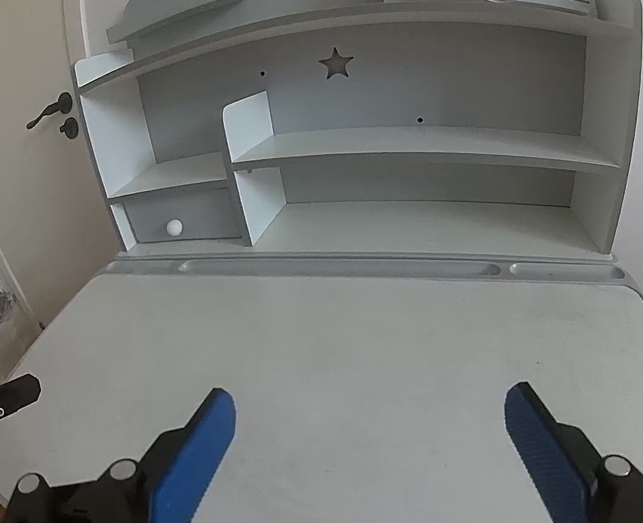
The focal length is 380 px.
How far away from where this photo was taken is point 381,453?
23.4 centimetres

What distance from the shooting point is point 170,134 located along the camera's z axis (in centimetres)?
61.1

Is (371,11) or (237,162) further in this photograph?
(237,162)

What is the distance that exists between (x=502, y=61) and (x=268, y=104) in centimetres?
34.9

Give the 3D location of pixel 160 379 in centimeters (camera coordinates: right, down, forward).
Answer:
(-16.0, 11.0, 32.8)

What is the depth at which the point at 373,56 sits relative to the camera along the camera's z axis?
0.470 meters

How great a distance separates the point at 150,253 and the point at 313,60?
0.383 m

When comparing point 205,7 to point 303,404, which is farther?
point 205,7

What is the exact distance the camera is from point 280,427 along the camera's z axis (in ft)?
0.876

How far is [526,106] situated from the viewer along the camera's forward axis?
44.1 centimetres

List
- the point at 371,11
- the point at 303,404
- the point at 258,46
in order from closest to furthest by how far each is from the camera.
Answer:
the point at 303,404, the point at 371,11, the point at 258,46

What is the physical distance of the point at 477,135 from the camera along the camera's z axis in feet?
1.440

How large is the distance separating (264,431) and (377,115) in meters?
0.441

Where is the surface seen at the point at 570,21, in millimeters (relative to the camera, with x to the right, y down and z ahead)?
(246, -263, 267)

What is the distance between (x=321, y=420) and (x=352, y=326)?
107 millimetres

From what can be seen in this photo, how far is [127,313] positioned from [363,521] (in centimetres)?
37.9

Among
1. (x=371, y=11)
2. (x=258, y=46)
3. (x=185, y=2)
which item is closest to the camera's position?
(x=371, y=11)

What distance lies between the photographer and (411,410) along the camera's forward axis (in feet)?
0.852

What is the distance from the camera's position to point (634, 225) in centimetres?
49.3

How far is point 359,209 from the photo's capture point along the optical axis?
568mm

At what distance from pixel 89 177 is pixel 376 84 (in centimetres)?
67.9

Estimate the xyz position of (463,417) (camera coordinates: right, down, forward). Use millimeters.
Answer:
(103, 115, 245)

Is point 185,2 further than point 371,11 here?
Yes
